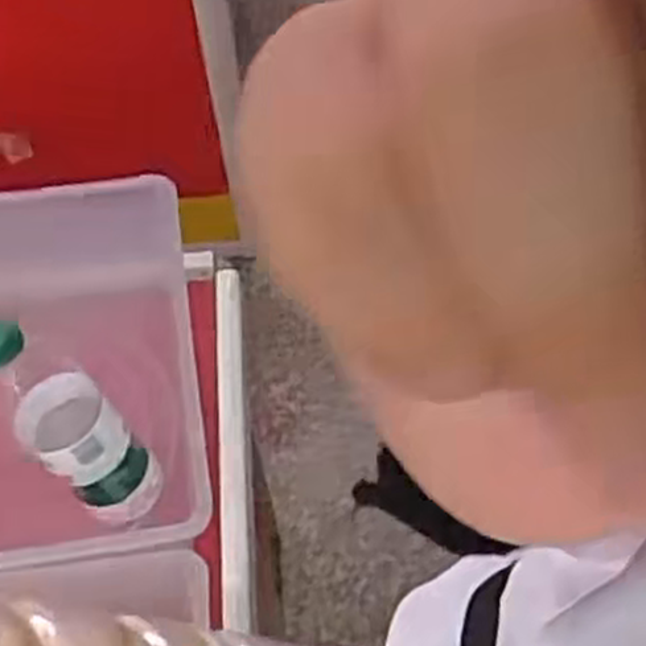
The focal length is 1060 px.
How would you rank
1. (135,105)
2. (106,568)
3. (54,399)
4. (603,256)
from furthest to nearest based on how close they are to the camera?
1. (135,105)
2. (54,399)
3. (106,568)
4. (603,256)

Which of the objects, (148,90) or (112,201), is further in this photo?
(148,90)

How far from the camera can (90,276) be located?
96.7 centimetres

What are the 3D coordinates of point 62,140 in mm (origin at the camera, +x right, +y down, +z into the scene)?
(-386, -273, 1630)

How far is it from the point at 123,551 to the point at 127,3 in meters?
0.892

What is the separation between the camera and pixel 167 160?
1.692 meters

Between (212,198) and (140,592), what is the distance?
1027 millimetres

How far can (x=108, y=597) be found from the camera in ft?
2.293

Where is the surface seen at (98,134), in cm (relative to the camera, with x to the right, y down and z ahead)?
(-32.6, -27.7, 158.8)

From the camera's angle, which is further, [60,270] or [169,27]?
[169,27]

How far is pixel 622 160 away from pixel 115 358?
869mm

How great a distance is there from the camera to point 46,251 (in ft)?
3.042

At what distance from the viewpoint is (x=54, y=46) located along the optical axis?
1.459m

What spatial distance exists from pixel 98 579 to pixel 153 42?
3.143ft

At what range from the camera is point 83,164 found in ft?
5.419

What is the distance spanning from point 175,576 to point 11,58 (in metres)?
0.965

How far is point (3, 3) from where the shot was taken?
4.480ft

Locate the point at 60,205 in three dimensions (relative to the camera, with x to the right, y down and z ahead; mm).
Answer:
(-209, -95, 877)

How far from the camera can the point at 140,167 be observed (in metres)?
1.692

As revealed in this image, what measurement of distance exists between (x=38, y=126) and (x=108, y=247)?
2.335 ft

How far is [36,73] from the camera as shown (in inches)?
59.01

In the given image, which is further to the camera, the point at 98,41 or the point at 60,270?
the point at 98,41

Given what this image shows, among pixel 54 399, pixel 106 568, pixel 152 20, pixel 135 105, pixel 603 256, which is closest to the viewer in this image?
pixel 603 256
